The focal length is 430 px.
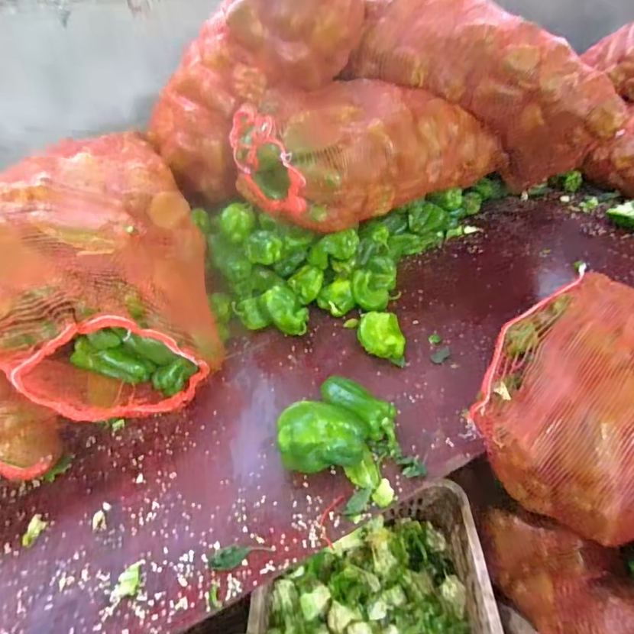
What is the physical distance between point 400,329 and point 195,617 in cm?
64.2

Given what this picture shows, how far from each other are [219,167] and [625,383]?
3.308ft

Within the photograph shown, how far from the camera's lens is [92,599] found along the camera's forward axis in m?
0.593

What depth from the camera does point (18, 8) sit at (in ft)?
3.442

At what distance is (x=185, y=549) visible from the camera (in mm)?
640

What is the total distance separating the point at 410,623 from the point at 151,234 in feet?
2.652

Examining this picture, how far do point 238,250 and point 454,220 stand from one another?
0.684 metres

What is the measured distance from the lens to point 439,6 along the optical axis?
1.139 metres

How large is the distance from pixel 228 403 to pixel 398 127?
2.393ft

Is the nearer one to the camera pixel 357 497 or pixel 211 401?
pixel 357 497

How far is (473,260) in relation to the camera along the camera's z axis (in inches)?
48.92

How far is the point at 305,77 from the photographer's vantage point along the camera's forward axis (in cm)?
104.5

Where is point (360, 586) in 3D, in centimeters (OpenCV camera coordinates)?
(7.0, 43.8, 70.2)

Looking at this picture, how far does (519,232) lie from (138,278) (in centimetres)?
112.4

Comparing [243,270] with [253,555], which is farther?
[243,270]

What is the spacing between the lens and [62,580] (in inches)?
24.26

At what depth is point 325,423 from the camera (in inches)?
27.89

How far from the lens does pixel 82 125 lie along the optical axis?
1.260m

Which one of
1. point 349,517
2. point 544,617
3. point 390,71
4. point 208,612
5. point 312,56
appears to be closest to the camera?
point 208,612

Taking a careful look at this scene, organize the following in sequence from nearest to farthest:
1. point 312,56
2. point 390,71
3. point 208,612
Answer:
point 208,612, point 312,56, point 390,71

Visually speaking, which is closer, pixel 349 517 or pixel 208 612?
pixel 208 612

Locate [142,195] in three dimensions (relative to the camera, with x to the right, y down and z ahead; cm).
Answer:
(-35.8, -25.0, 88.5)

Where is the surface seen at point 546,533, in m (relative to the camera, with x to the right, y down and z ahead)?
(0.397, 0.375, 0.747)
